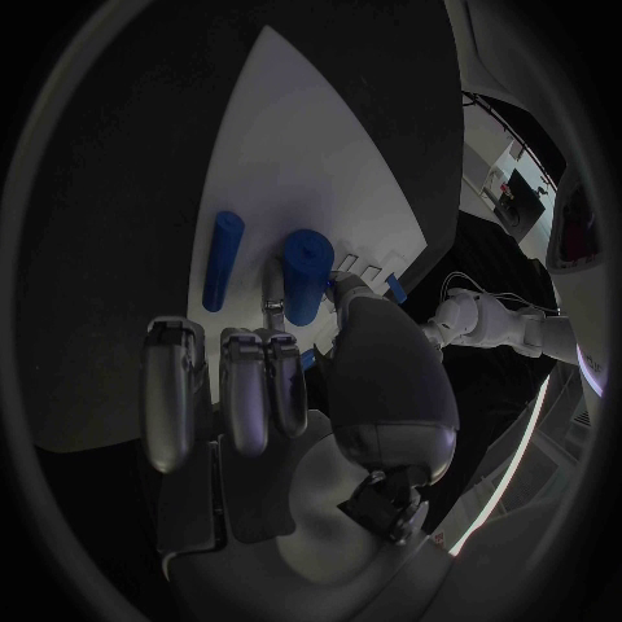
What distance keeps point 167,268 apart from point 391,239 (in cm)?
21.9

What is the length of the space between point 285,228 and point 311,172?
0.031m

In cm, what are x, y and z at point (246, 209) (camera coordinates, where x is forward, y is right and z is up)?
(7.9, -3.0, 4.0)

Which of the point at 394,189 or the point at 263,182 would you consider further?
the point at 394,189

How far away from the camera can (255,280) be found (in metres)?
0.120

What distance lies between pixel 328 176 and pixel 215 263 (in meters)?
0.073

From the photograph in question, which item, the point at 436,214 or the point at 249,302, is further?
the point at 436,214

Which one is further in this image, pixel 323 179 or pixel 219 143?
pixel 323 179

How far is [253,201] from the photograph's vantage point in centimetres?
7.8

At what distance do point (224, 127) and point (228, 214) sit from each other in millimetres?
33

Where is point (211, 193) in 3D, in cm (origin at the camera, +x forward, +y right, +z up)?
(6.3, -4.1, 4.1)

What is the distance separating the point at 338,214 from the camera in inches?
4.52

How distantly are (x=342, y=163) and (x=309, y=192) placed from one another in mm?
25

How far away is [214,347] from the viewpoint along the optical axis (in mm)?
146

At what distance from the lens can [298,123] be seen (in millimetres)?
61

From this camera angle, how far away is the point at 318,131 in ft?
0.220

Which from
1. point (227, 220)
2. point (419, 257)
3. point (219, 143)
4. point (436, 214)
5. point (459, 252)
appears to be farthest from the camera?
point (459, 252)

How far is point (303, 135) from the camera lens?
66 millimetres

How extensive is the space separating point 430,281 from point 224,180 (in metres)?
1.257

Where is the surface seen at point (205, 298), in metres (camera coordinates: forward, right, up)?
(0.095, -0.060, 0.006)

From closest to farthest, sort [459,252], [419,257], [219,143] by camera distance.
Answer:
1. [219,143]
2. [419,257]
3. [459,252]

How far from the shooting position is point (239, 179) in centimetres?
6.6

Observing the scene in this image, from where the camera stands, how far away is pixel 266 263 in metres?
0.115
